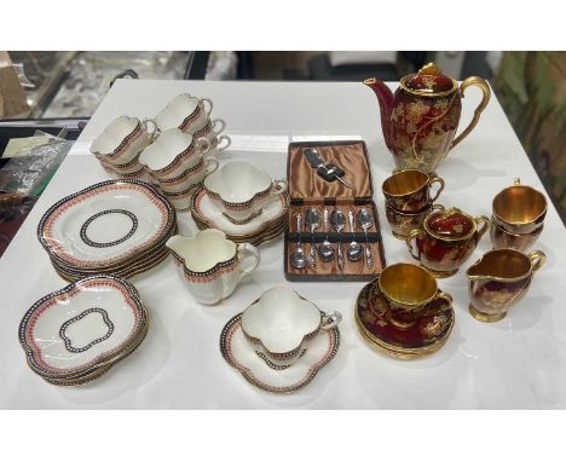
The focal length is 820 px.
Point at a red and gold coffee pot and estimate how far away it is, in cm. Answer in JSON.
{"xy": [425, 115], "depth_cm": 115.5}
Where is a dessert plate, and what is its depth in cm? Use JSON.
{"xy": [107, 224], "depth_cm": 114.2}
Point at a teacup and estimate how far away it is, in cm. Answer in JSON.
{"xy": [284, 325], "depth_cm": 101.7}
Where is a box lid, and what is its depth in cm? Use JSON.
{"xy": [339, 157], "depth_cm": 128.0}
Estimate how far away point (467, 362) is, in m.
1.00
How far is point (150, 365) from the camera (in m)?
1.01
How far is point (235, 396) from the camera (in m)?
0.98
